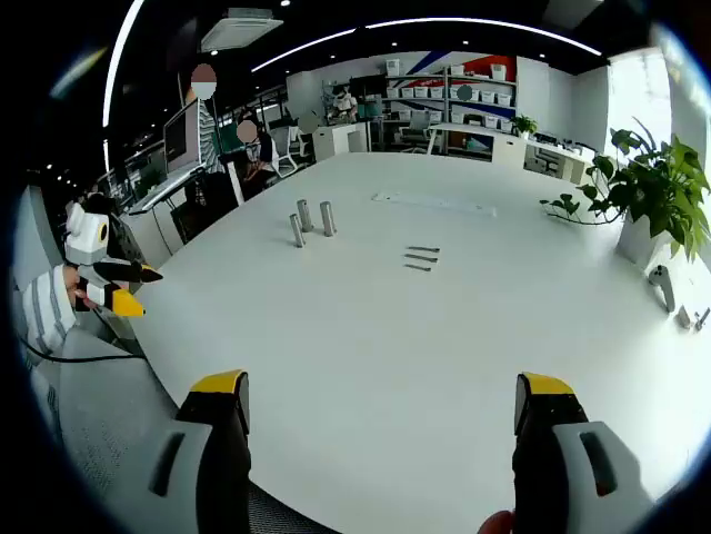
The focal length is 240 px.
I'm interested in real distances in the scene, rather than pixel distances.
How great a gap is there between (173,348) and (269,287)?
194 mm

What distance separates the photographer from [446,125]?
292.0 centimetres

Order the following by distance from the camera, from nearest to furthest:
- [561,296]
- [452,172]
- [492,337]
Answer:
[492,337] < [561,296] < [452,172]

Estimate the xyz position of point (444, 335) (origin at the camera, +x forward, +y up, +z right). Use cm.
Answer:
(25.4, -7.2, 8.6)

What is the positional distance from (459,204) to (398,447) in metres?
0.518

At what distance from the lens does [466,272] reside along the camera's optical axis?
0.334 metres

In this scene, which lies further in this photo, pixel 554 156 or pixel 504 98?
pixel 504 98

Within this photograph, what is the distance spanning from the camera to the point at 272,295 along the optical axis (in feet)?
1.083

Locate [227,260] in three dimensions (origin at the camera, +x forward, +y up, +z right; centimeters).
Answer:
(42.0, 2.4, -29.3)

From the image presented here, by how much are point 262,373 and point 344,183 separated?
61.9cm

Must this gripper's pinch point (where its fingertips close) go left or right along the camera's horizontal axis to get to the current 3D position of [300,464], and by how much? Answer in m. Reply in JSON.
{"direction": "left", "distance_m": 0.067}

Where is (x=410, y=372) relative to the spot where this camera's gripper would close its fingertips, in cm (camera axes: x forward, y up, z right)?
(9.9, -4.0, 3.7)

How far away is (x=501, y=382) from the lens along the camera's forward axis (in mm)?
198

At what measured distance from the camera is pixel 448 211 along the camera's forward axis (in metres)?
0.493

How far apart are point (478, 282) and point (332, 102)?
5556 millimetres

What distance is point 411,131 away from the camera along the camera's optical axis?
4470 millimetres

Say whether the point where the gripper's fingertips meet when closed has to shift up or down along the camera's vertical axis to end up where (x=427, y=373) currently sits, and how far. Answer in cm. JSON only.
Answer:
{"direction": "down", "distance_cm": 4.1}

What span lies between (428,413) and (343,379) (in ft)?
0.300

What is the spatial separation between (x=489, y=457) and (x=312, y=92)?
6.520m

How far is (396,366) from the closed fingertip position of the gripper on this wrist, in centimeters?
11.4

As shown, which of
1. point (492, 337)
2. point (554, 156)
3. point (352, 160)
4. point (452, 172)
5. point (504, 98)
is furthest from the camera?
point (504, 98)

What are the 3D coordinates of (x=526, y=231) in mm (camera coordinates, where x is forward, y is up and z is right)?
(413, 86, 327)

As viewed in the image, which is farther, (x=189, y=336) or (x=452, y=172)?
(x=452, y=172)

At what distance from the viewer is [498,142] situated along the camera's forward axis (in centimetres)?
213.5

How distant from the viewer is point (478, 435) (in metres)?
0.160

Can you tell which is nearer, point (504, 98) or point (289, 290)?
point (289, 290)

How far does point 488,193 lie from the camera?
0.583 m
